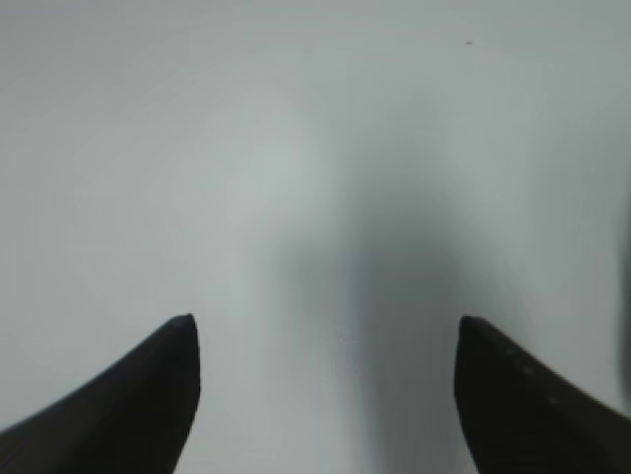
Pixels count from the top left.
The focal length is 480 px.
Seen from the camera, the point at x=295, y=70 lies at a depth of 29 centimetres.
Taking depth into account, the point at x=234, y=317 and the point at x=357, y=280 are 8 centimetres apart.
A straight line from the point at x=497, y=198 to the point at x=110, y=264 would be 23 centimetres long.
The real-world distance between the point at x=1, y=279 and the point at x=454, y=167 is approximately 29 centimetres.
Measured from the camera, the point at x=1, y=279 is 31 centimetres away.
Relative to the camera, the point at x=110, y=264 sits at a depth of 30 centimetres.
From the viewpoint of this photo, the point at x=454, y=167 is 28 centimetres away.
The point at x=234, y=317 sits 29 centimetres from the camera.
